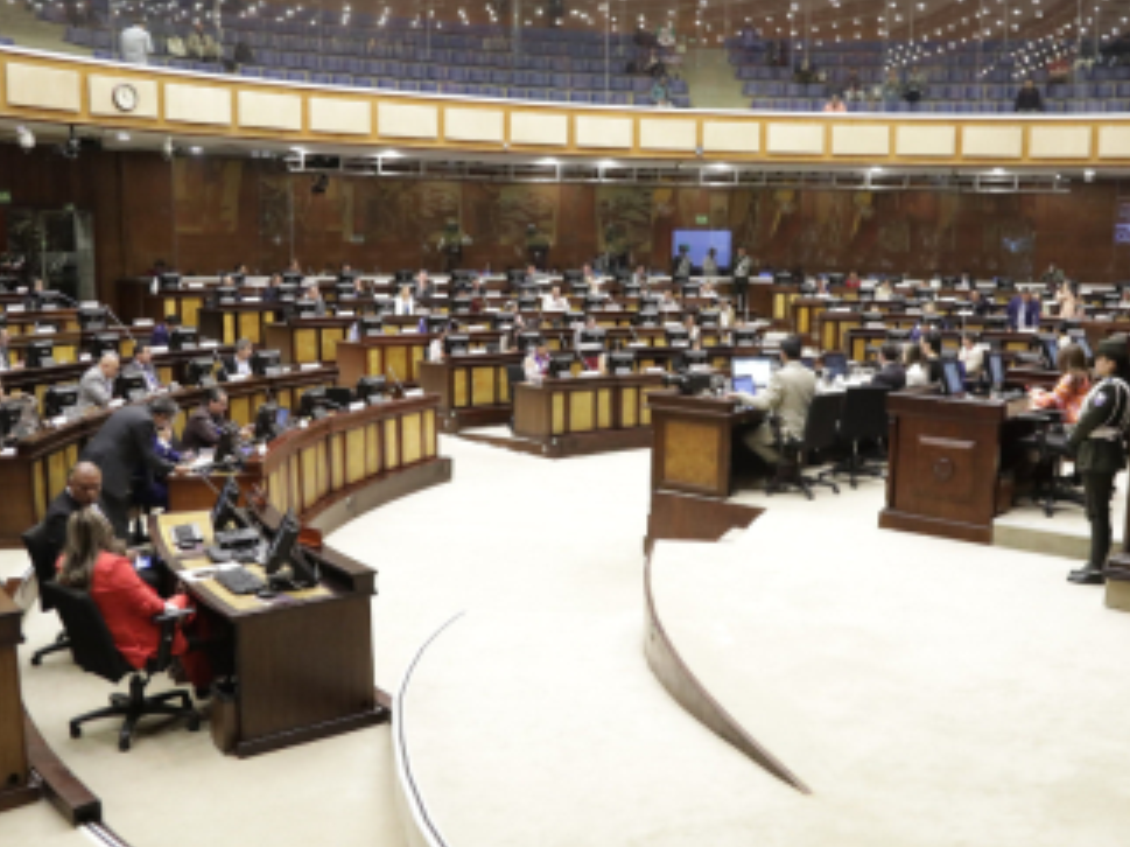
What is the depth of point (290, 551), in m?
5.402
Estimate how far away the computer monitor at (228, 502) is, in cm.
624.6
